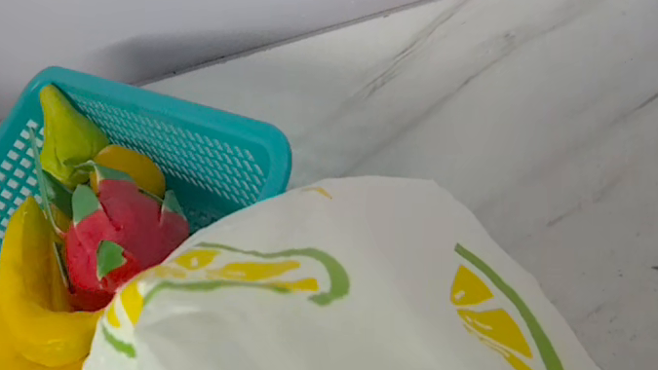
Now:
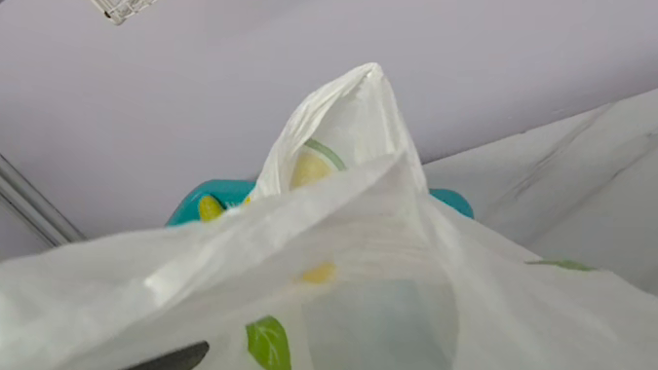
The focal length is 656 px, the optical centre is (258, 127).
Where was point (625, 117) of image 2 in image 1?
[488, 9]
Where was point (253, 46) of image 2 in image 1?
out of view
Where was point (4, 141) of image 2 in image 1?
out of view
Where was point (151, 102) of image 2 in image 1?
out of view
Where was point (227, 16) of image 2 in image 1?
out of view
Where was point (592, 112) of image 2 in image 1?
out of view
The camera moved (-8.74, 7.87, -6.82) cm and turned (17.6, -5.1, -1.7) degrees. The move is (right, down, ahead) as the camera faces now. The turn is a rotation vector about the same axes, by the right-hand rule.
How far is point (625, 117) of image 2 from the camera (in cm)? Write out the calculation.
In image 1: (488, 9)
Lens distortion: small, but non-square pixels can throw off triangulation
Depth by eye ≈ 53.3 cm
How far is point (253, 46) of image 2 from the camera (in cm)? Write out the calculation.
In image 1: out of view, so can't triangulate
Depth by eye ≈ 65.5 cm
